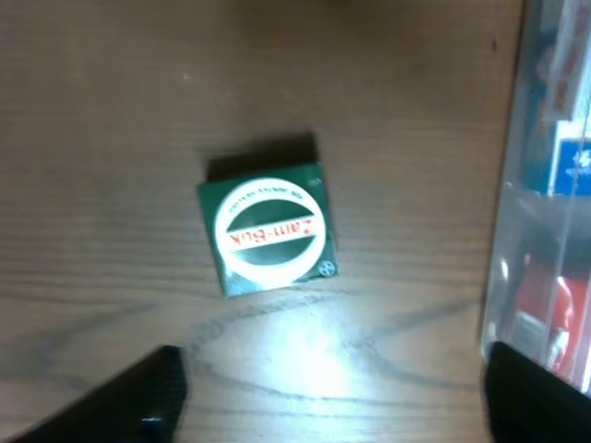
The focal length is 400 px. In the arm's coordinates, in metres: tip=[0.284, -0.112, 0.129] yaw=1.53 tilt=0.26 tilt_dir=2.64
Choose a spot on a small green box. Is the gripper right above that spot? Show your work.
Small green box: pixel (265, 214)
Where the gripper would land: (296, 242)
Offset right in the picture ≈ -0.016 m
Offset up in the picture ≈ 0.014 m
Picture right, in the arm's axes = (cos(yaw), sin(yaw)) = (cos(1.53), sin(1.53)) = (0.041, 0.999)
Picture up, in the arm's axes = (-sin(yaw), cos(yaw)) = (-0.999, 0.041)
Move = offset right · picture right + offset up · picture up = -0.016 · (0.041, 0.999) + 0.014 · (-0.999, 0.041) = (-0.015, -0.015) m
Goal = tip + move = (0.284, -0.112) + (-0.015, -0.015) = (0.269, -0.127) m
Length of the move = √((-0.015)² + (-0.015)²) = 0.021 m
Lined up (within 0.02 m)? 0.021 ≥ 0.02, so no
